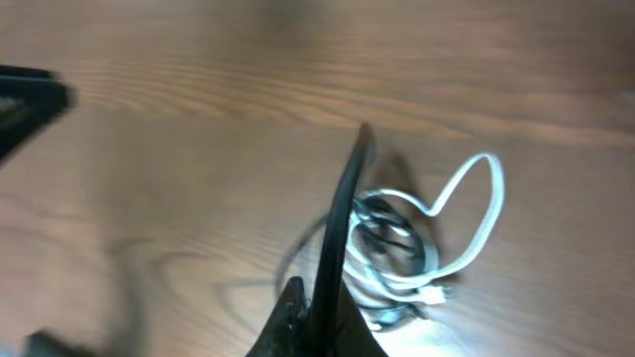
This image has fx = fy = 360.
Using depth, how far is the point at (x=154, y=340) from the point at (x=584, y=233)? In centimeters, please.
around 50.9 cm
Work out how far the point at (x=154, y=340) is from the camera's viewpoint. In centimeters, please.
around 47.6 cm
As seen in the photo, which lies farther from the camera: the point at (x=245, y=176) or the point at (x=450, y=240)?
the point at (x=245, y=176)
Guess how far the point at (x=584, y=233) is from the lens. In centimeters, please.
around 29.8 cm
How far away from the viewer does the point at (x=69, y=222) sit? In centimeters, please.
around 57.4 cm
